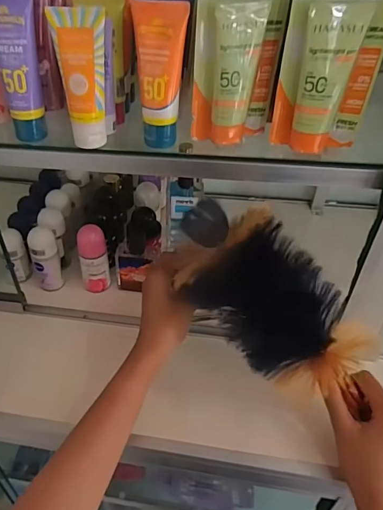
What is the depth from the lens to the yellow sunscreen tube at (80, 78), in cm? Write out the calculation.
Opposite edges: (76, 6), (78, 148)
True size parallel to the image plane ≈ 13.4 cm
Size in pixels = √((78 − 76)² + (148 − 6)²) = 142 px
Focal length ≈ 410 px
Distance = focal length × true size ÷ size in pixels = 410 × 13.4 ÷ 142 = 38.7 cm
